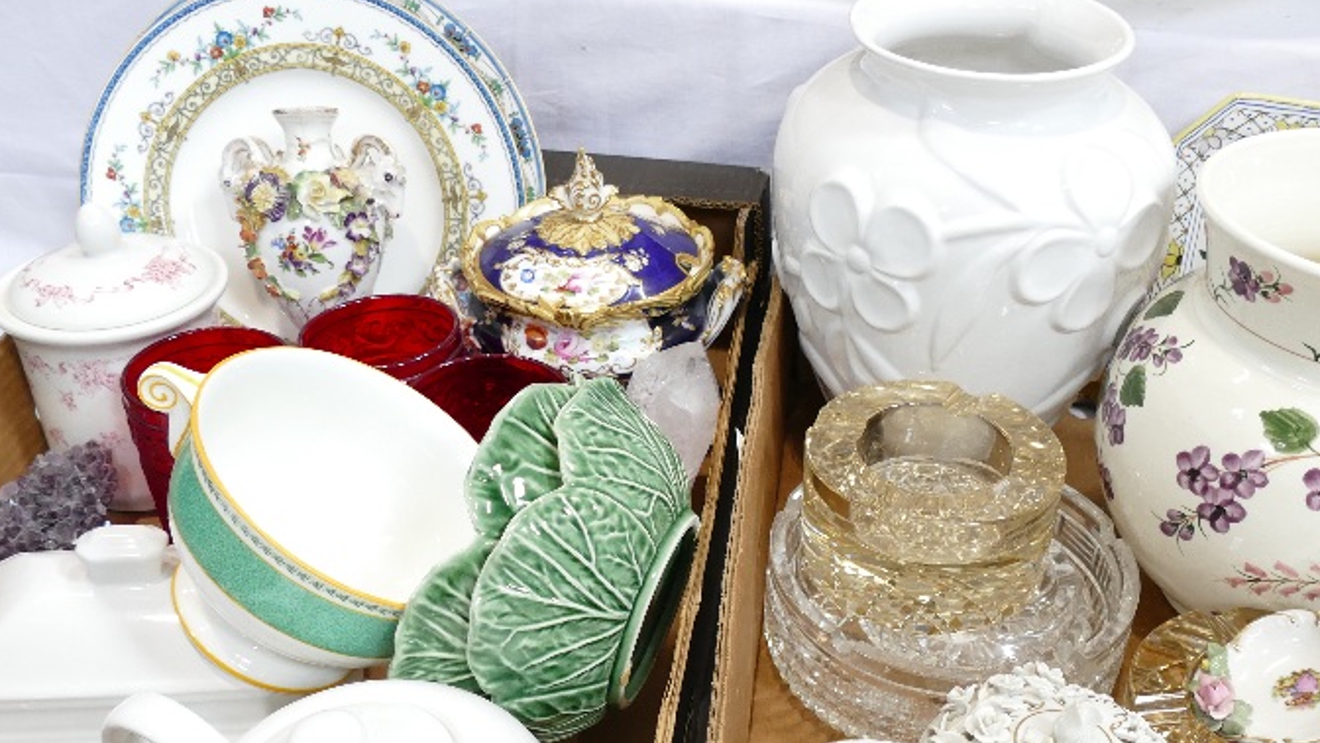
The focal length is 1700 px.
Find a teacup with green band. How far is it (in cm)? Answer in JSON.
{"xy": [309, 500], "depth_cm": 80.8}
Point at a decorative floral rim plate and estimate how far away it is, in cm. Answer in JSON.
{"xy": [309, 65], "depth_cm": 102.3}
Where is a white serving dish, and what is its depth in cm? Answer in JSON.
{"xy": [79, 651], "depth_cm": 79.5}
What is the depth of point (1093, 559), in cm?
89.0
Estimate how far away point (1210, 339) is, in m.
0.802
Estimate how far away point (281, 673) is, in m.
0.781
